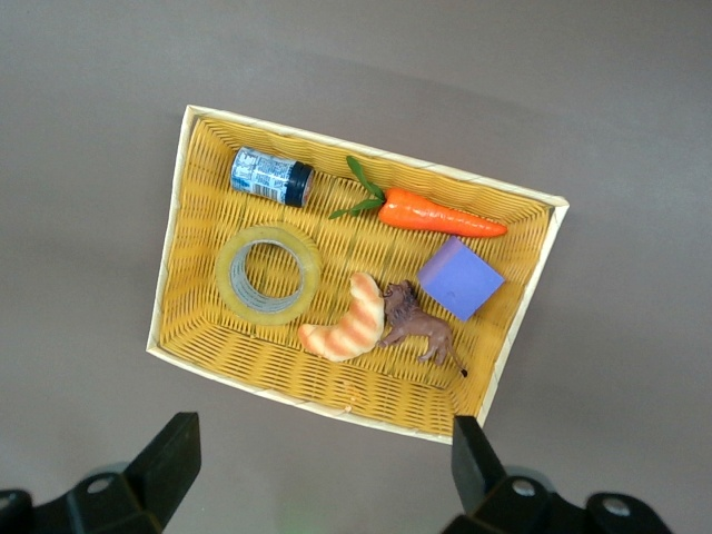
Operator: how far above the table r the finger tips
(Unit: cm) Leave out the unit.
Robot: 35.0
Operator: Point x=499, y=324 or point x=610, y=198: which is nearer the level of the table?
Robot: point x=610, y=198
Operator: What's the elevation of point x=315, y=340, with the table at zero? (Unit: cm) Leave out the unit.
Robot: 2.6
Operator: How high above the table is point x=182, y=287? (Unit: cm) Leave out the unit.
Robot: 3.3
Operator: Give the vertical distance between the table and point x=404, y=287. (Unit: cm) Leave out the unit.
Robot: 2.5
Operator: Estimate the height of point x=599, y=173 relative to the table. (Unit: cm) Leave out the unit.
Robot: 0.0
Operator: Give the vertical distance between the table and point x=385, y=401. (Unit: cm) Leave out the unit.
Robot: 3.7
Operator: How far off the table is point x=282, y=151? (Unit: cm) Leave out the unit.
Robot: 3.0
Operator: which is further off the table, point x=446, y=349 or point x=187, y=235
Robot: point x=187, y=235
